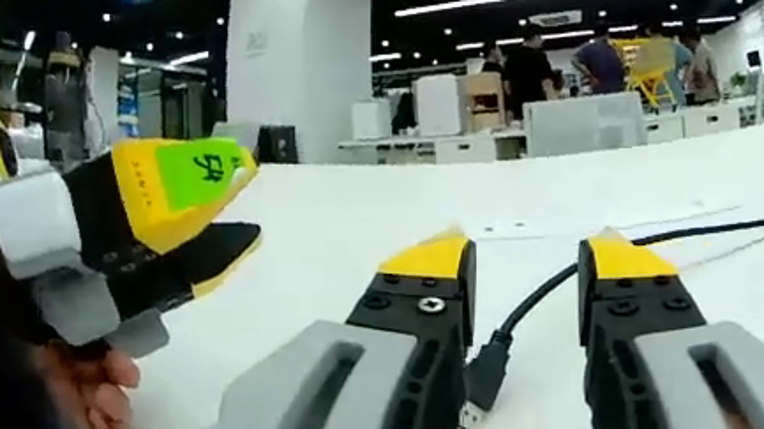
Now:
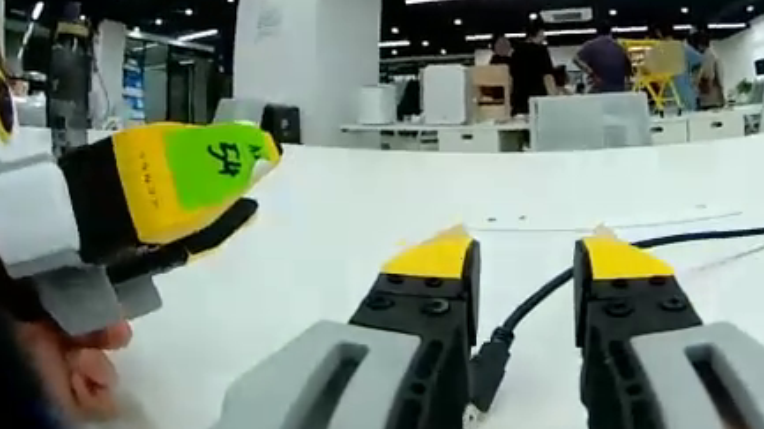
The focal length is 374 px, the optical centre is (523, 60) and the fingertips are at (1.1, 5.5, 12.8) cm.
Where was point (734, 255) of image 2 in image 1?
[733, 248]
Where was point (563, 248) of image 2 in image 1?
[558, 249]
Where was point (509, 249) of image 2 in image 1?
[503, 259]
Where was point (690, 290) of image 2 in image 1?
[692, 288]
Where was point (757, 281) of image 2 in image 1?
[756, 273]
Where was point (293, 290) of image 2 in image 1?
[296, 309]
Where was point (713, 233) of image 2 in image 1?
[708, 230]
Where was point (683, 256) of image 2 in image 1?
[683, 252]
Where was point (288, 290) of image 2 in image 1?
[291, 310]
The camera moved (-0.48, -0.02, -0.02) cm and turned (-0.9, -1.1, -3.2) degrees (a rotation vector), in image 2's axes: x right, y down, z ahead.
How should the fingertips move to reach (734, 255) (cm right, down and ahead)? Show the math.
Match in image 1: (733, 248)
Lens distortion: too large to triangulate
Depth by eye ≈ 23.7 cm
Right of the camera ≈ 17.1 cm
Down from the camera ≈ 15.8 cm
Offset = (right, down, depth) - fingertips = (17.1, 15.8, 23.7) - (1.1, 5.5, 12.8) = (16.0, 10.3, 10.9) cm
Between the fingers? no
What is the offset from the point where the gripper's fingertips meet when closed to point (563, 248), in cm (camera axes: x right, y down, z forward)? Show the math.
Match in image 1: (558, 249)
Lens distortion: too large to triangulate
Depth by eye ≈ 30.4 cm
Right of the camera ≈ 3.6 cm
Down from the camera ≈ 16.8 cm
Offset = (right, down, depth) - fingertips = (3.6, 16.8, 30.4) - (1.1, 5.5, 12.8) = (2.5, 11.3, 17.6) cm
Between the fingers? no
